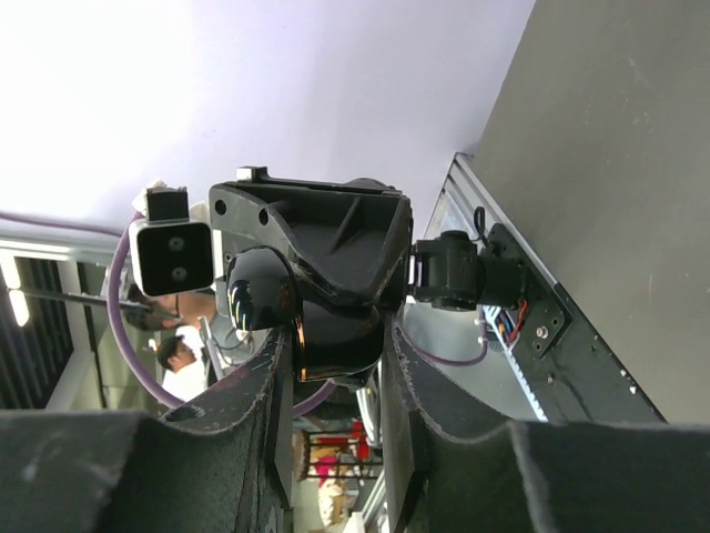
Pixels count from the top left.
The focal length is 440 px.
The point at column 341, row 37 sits sixty-two centimetres from the camera.
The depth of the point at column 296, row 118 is sixty-nine centimetres.
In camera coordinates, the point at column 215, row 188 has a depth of twenty-one centimetres.
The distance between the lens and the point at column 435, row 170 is seventy-eight centimetres.
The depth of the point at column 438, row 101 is seventy centimetres.
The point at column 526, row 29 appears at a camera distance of sixty centimetres.
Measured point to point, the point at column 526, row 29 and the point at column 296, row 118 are thirty-six centimetres apart.
